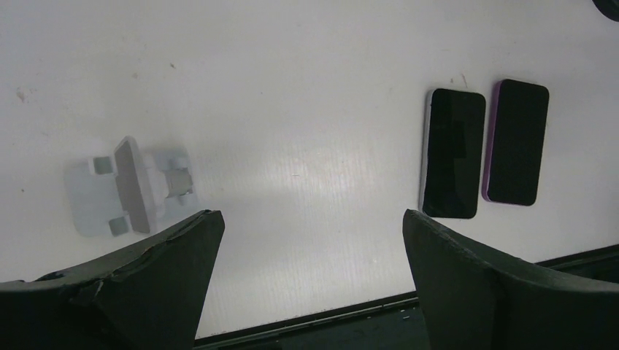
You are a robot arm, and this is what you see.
Question: Could you estimate how far the phone at (456,107) is from the camera in meters? Just the number.
Answer: 0.359

